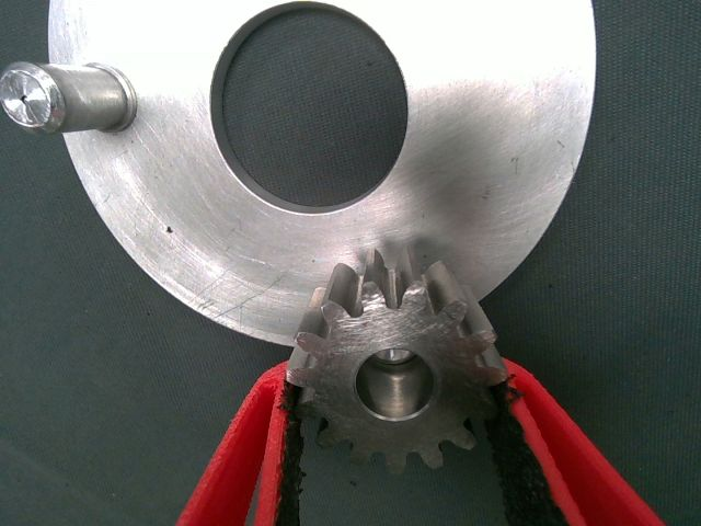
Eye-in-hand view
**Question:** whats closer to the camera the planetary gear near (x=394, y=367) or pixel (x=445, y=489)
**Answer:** planetary gear near (x=394, y=367)

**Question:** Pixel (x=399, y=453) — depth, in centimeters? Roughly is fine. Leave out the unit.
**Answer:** 8

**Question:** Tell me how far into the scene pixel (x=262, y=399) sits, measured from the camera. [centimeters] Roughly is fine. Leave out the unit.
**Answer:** 8

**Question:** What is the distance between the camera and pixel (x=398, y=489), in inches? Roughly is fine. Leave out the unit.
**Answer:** 6

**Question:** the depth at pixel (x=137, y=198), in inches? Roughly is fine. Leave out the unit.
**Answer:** 5

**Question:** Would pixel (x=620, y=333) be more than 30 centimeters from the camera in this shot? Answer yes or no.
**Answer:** No

